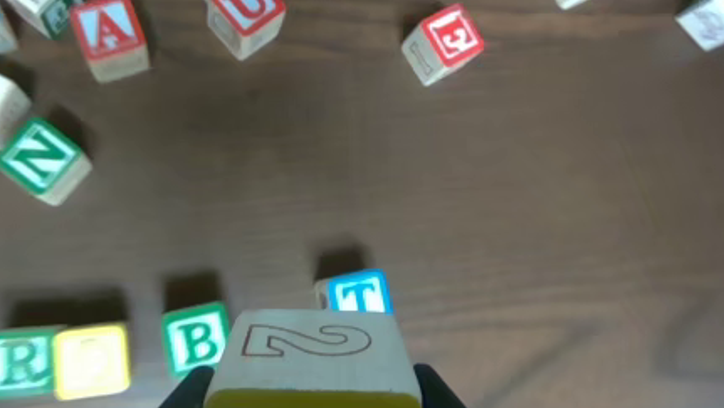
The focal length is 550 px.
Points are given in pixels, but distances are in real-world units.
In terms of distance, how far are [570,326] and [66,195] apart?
0.30 meters

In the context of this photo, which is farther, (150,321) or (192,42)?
(192,42)

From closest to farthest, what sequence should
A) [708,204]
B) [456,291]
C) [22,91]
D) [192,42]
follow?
[22,91]
[192,42]
[456,291]
[708,204]

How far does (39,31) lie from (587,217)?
0.34 metres

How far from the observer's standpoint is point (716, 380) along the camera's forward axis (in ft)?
1.21

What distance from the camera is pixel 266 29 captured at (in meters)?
0.29

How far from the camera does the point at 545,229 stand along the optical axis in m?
0.35

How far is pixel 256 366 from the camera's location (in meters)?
0.08

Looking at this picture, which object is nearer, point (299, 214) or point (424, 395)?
point (424, 395)

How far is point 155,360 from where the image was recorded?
0.27 m

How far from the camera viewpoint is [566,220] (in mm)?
353

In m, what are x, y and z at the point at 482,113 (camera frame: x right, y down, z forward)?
(0.073, -0.056, 0.347)

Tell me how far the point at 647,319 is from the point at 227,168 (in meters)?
0.28

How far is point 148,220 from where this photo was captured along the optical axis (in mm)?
276

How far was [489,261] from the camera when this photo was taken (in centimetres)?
33.3

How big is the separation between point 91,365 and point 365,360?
0.651 ft

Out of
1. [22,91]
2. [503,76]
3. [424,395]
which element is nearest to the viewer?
[424,395]

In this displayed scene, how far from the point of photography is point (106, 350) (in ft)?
0.77

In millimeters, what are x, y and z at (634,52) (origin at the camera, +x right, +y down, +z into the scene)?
(182, -102, 391)

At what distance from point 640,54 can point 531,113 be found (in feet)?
0.33

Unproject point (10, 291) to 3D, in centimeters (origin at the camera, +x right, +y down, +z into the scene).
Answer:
(-17.4, 4.3, 25.1)

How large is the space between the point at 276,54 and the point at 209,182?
0.08 meters
